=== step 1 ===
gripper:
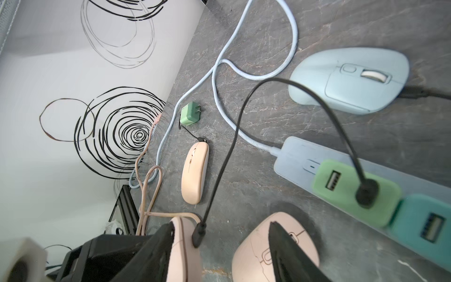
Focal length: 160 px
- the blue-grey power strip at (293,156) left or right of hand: right
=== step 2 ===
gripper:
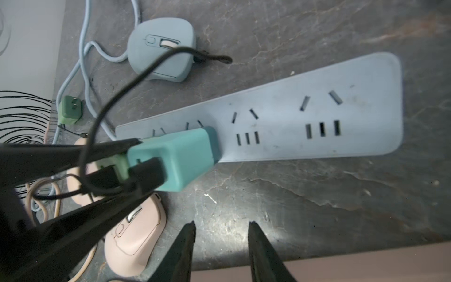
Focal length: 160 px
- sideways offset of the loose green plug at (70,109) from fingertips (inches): left: 12
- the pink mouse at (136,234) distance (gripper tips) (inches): 5
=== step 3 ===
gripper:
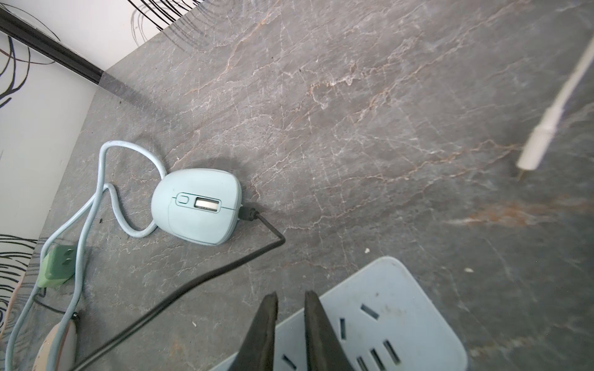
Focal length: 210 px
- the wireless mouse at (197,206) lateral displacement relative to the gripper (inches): left: 3
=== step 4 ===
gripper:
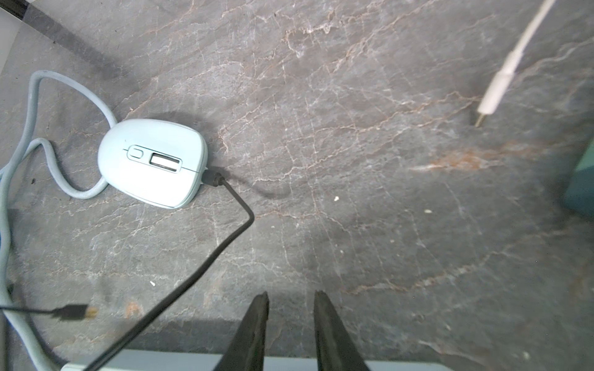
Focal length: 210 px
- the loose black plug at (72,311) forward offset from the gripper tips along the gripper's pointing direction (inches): 2
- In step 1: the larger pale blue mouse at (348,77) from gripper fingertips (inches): 7
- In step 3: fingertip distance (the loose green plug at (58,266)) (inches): 15
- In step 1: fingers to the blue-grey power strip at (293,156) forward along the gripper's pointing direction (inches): 3
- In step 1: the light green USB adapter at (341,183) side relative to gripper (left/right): right
